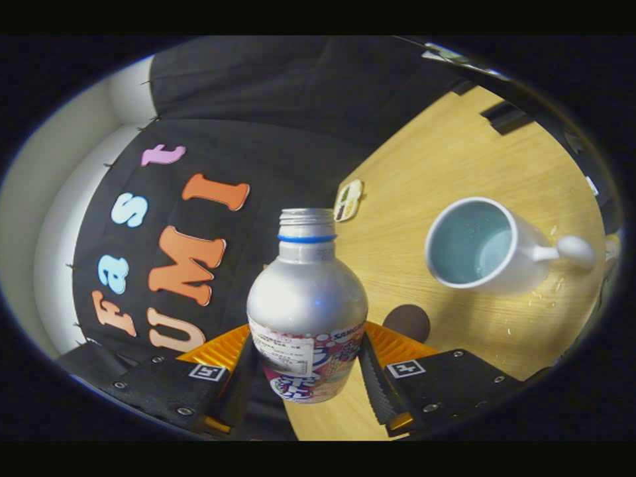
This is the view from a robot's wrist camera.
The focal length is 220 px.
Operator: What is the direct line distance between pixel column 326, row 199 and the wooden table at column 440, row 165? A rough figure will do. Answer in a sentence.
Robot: Between pixel column 326, row 199 and the wooden table at column 440, row 165, the distance is 57 cm.
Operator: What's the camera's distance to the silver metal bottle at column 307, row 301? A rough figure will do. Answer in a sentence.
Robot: Measured from the camera, the silver metal bottle at column 307, row 301 is 9 cm away.
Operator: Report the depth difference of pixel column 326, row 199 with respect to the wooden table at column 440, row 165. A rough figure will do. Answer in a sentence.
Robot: In this image, pixel column 326, row 199 is behind the wooden table at column 440, row 165 by roughly 55 cm.
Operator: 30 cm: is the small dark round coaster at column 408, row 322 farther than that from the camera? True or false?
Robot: False
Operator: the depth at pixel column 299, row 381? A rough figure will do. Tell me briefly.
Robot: The depth of pixel column 299, row 381 is 9 cm.
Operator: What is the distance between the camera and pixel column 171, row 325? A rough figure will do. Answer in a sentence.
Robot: From the lens, pixel column 171, row 325 is about 61 cm away.
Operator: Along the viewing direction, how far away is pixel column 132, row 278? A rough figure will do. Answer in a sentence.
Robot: In this image, the depth of pixel column 132, row 278 is roughly 58 cm.
